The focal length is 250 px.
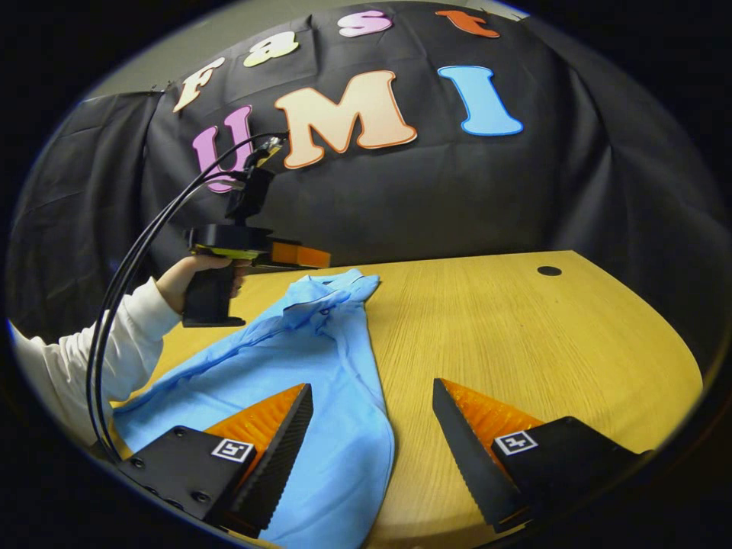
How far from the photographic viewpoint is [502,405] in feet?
0.310

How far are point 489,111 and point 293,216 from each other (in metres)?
0.639

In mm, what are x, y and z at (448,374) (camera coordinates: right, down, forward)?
(89, 122, 233)

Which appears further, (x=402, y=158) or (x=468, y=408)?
(x=402, y=158)

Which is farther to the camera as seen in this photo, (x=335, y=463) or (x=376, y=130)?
(x=376, y=130)

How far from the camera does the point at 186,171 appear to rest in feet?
2.086

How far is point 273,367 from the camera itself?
0.292 metres

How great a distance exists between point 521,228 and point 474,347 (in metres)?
0.457

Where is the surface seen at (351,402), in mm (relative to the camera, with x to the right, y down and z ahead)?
(-16, 149, 220)

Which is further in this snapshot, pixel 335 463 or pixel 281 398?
pixel 335 463

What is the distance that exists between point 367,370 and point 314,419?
0.088 meters

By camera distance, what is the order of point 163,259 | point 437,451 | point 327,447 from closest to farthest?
point 437,451 < point 327,447 < point 163,259

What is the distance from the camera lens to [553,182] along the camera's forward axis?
0.459 metres

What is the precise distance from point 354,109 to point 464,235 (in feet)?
1.603

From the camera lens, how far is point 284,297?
1.747ft

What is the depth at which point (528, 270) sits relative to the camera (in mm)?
451

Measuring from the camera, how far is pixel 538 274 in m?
0.420

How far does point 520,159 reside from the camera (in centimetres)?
46.3

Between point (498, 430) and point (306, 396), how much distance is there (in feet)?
0.350

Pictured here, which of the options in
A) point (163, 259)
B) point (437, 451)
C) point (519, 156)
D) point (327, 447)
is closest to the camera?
point (437, 451)

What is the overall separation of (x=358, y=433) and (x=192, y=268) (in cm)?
25.0

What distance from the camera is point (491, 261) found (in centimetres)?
54.5

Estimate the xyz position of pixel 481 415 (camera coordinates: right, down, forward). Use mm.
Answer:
(55, 77, 89)
